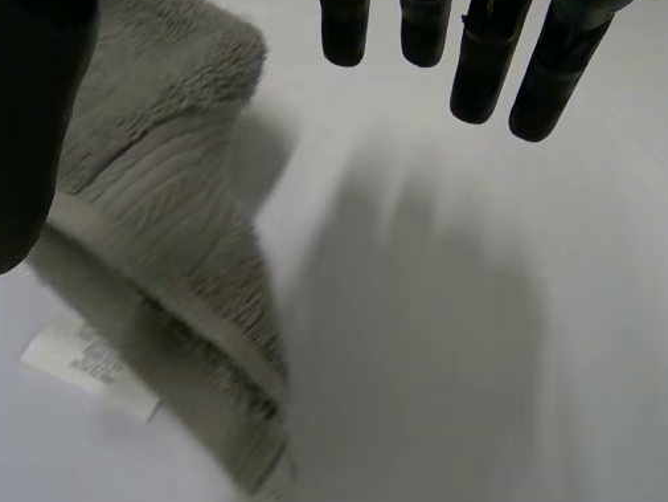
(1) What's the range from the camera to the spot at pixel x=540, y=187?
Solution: 26.5 cm
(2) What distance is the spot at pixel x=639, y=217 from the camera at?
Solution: 26.3 cm
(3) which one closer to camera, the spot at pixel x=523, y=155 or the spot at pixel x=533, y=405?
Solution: the spot at pixel x=533, y=405
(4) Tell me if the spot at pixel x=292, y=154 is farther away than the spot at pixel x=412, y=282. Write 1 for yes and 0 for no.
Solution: 1
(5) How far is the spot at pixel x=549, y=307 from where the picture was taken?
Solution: 22.0 cm
